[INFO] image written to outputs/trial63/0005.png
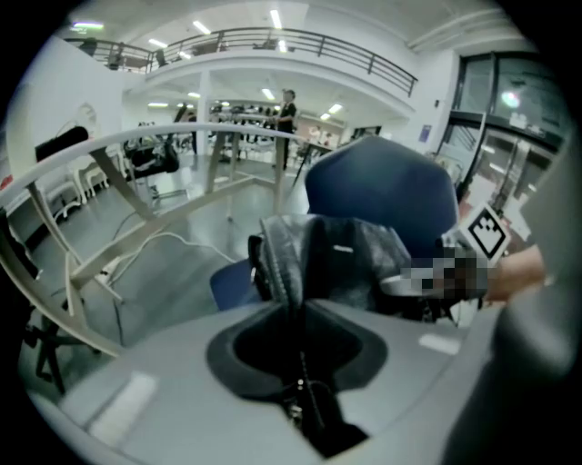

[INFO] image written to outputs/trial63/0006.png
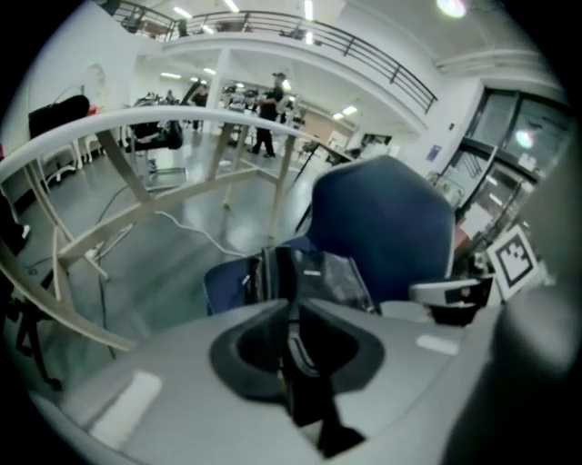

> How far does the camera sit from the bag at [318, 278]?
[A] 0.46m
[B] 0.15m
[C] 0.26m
[C] 0.26m
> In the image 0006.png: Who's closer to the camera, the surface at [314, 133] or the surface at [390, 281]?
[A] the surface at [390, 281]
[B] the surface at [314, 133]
[A] the surface at [390, 281]
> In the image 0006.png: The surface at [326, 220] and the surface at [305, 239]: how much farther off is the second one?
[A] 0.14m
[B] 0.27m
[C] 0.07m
[C] 0.07m
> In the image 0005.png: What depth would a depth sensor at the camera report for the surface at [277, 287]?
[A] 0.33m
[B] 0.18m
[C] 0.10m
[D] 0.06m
[C] 0.10m
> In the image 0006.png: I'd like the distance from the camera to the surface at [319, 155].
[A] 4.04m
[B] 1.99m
[A] 4.04m
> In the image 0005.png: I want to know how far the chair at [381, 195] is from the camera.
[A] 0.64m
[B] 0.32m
[B] 0.32m
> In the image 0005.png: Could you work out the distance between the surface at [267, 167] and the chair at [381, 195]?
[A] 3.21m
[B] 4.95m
[A] 3.21m
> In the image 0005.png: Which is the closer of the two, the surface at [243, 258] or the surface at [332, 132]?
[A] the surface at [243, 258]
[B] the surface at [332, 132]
[A] the surface at [243, 258]
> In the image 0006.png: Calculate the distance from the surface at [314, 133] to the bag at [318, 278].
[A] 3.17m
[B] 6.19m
[B] 6.19m
